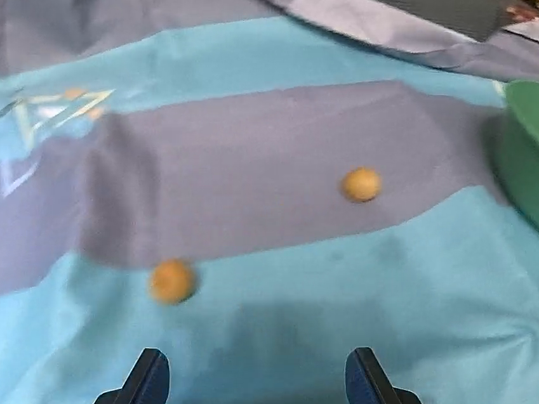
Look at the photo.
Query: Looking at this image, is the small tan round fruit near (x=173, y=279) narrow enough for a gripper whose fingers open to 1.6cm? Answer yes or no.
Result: no
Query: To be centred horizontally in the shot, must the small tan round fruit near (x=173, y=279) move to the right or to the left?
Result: right
